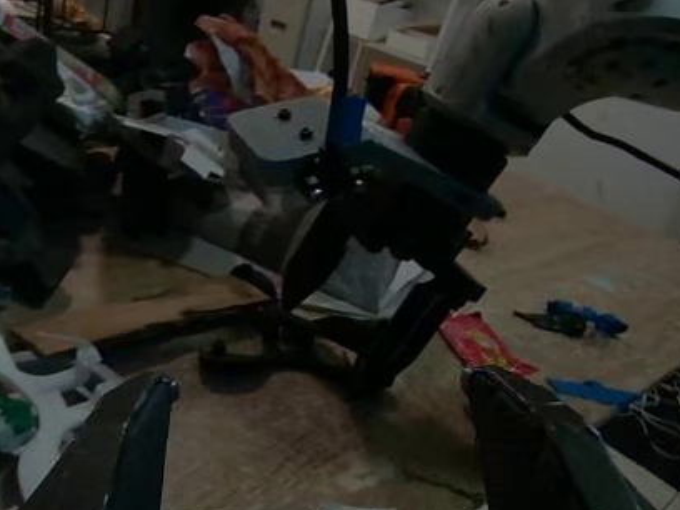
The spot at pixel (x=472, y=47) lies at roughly thirty-one centimetres from the camera.
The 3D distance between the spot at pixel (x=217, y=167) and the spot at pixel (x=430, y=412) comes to twenty centimetres.
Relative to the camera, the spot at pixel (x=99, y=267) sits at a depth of forty centimetres.
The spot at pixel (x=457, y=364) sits forty-one centimetres from the camera.
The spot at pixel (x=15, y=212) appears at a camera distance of thirty-four centimetres.
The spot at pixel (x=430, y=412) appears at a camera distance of thirty-six centimetres.
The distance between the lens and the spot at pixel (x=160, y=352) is thirty-three centimetres.
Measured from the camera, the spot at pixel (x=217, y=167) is forty-three centimetres away.
